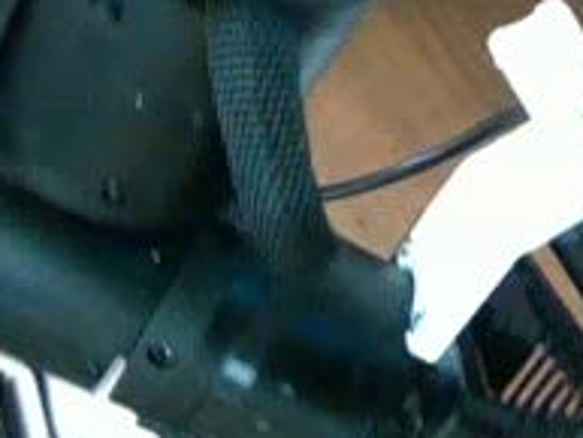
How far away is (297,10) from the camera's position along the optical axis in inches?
6.46

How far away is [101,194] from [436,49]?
0.449 meters

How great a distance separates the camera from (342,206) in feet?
1.851

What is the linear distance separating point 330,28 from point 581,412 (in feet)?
0.336

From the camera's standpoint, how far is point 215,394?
20.5 centimetres

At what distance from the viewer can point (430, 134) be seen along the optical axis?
1.840 ft

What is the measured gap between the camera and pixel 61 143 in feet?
0.569

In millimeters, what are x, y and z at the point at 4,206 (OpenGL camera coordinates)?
(-51, 2, -195)

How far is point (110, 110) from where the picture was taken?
0.170 m

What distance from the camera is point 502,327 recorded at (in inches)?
8.73

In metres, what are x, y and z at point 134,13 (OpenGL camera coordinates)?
(-0.023, 0.032, -0.162)

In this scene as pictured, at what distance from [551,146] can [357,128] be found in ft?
1.312

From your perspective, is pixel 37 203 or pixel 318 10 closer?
pixel 318 10

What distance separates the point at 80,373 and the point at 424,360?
0.069m

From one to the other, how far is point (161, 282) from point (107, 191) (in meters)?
0.027

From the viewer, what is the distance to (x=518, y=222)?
199mm

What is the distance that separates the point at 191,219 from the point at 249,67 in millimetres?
39

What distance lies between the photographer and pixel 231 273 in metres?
0.200

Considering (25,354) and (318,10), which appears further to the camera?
(25,354)

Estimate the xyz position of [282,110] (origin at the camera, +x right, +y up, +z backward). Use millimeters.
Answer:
(-1, 18, -168)
